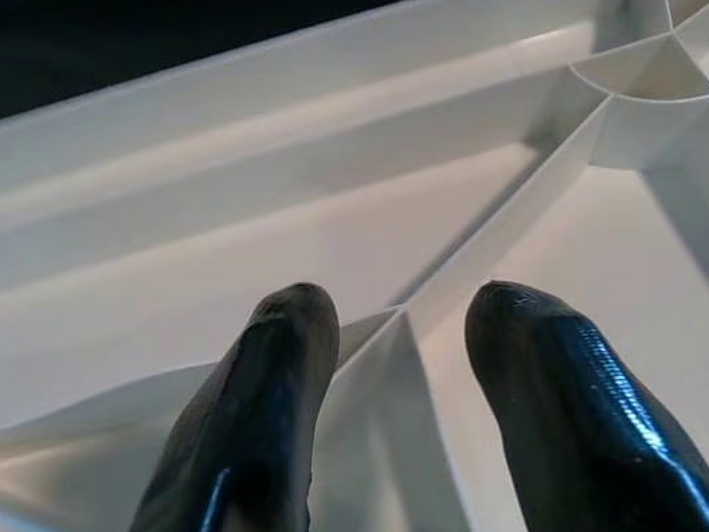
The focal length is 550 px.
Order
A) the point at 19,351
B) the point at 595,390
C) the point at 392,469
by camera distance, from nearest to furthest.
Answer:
the point at 595,390
the point at 392,469
the point at 19,351

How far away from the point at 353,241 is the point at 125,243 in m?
0.075

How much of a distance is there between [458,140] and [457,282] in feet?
0.176

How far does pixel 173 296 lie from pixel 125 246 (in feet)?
0.089

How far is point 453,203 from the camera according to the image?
0.163 meters

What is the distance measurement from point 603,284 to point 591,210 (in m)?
0.024

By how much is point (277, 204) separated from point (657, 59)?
128 mm

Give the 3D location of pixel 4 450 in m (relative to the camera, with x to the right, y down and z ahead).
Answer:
(-0.091, 0.048, 0.141)

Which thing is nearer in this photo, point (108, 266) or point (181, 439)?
point (181, 439)

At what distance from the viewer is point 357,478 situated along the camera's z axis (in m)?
0.128

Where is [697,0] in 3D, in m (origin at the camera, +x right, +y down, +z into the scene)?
(0.116, -0.090, 0.180)

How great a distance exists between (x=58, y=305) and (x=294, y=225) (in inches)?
3.06

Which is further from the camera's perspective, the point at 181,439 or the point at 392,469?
the point at 392,469

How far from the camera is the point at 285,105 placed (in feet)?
0.615

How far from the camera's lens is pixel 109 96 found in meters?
0.178

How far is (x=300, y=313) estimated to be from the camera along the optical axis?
0.082 m

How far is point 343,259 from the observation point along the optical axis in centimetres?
16.0

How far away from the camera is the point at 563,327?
0.240ft

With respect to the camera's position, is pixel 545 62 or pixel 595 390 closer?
pixel 595 390

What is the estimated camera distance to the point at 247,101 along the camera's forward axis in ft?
0.607

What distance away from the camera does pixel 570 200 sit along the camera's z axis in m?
0.158

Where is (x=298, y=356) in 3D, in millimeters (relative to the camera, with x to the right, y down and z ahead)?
(-8, 12, 75)

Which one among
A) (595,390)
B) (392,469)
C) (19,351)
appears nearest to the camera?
(595,390)
